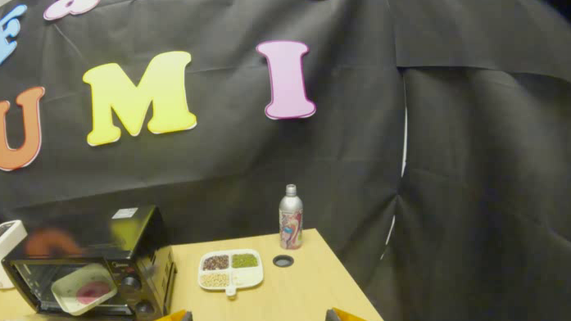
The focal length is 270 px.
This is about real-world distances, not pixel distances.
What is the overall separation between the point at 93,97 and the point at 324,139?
76.3 cm

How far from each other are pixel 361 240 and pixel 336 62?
761mm

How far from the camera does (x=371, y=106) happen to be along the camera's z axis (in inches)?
35.14

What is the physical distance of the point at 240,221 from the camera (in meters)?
0.822

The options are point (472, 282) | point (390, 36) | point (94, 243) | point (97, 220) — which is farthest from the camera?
point (390, 36)

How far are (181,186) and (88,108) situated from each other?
1.414 ft

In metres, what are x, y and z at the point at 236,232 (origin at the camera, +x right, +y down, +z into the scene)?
(-0.162, 0.270, 0.823)

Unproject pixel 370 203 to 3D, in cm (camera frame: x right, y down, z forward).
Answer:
(32.7, 17.3, 95.0)

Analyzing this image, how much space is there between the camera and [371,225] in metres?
0.969

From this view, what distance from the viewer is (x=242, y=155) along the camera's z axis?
79.9 cm

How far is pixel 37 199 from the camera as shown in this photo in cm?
57.9

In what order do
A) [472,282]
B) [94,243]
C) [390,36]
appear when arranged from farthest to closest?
[390,36] → [472,282] → [94,243]

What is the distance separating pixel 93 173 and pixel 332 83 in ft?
2.743

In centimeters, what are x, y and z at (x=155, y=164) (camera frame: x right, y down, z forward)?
(-39.1, -0.1, 72.6)

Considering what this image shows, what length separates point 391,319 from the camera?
2.895ft

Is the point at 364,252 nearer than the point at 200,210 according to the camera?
No

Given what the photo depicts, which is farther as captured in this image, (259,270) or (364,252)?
(364,252)

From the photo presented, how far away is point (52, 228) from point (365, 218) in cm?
101.8

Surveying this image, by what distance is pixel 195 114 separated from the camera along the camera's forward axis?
747 millimetres

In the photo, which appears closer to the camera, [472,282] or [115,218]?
[115,218]

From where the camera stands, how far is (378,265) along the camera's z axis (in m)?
1.022

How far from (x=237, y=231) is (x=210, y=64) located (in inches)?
24.53

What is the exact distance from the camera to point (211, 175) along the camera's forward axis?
30.72 inches
